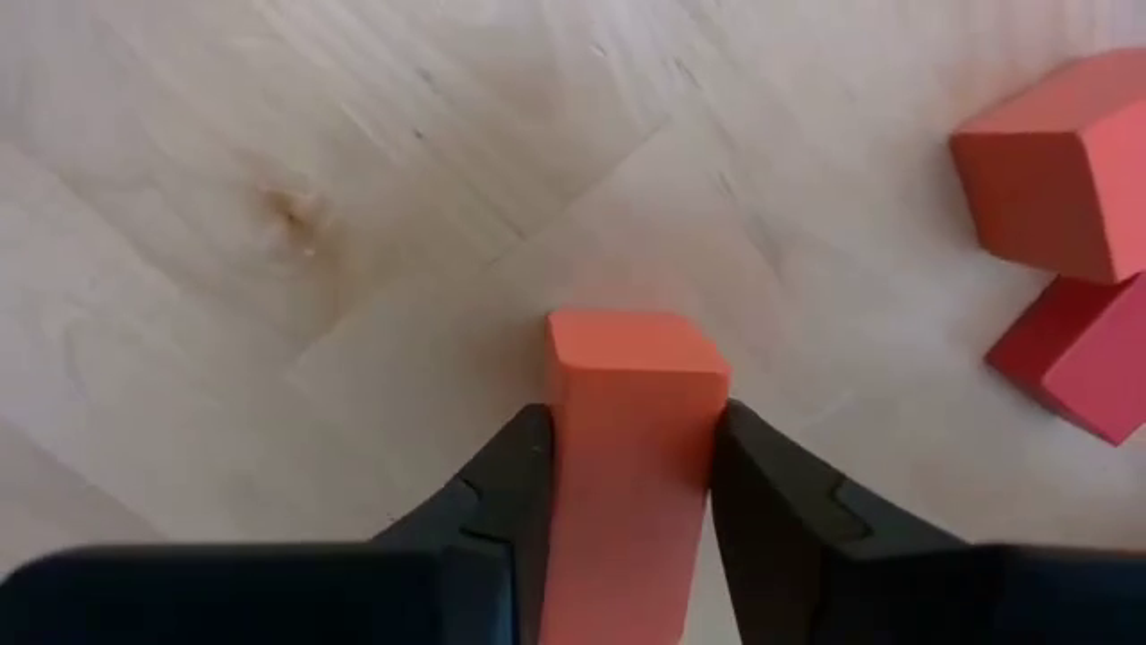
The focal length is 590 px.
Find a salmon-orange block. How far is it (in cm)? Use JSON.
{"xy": [1051, 151], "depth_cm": 9.6}
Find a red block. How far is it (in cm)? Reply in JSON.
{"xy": [1068, 355], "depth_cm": 12.0}
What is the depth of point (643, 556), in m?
0.105
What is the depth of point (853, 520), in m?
0.064
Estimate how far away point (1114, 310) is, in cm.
11.8
